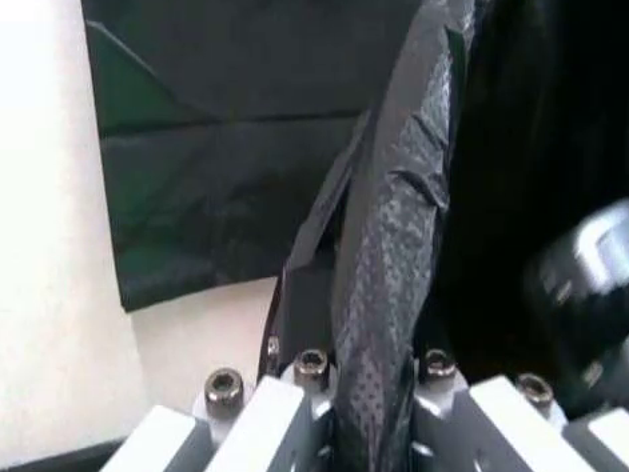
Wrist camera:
How far does the camera sit from the point at <171, 50> (inches)?
=> 12.8 inches.
How far from the camera would you say the point at <191, 215> is (inches)?
=> 14.6 inches.
From the point at <191, 215>, how far is the point at <262, 226> (inches)?
=> 2.5 inches.
Is the point at <262, 226> at less than 30 inches from the camera? Write 1 for yes and 0 for no.
=> 1
